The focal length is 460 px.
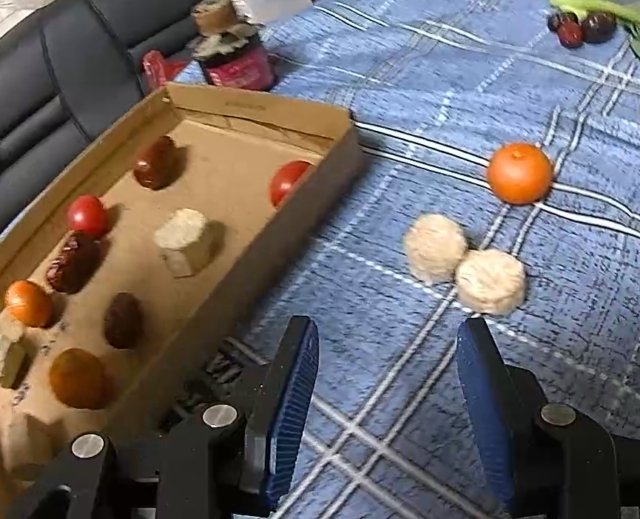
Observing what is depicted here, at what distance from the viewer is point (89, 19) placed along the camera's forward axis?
909mm

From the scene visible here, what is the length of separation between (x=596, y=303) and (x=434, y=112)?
6.40 inches

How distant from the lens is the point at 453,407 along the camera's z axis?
0.550 feet

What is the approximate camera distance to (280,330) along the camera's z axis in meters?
0.217

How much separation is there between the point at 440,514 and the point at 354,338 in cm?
8.6

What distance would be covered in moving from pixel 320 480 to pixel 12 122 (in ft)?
3.844

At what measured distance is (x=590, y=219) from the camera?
191 mm

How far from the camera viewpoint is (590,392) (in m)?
0.149

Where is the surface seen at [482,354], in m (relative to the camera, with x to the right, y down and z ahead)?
(0.037, 0.022, 0.099)

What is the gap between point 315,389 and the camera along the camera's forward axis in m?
0.192

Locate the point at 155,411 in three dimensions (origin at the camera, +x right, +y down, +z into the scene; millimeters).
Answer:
(-77, 71, 194)

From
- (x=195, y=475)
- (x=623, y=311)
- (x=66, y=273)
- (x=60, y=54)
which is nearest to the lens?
(x=195, y=475)

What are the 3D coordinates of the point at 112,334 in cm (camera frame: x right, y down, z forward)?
(-11.1, 4.1, 22.4)

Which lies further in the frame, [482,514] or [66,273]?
[66,273]

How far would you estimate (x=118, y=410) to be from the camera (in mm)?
174

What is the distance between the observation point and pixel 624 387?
0.143 meters

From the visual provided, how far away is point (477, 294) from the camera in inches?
6.99

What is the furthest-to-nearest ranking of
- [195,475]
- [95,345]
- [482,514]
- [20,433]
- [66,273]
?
[66,273] → [95,345] → [20,433] → [482,514] → [195,475]

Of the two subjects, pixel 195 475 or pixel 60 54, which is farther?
pixel 60 54

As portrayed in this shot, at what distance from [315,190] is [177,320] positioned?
10.0 centimetres

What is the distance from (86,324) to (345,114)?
19.8cm

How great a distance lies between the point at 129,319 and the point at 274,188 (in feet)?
0.348

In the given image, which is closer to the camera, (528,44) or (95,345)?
(95,345)
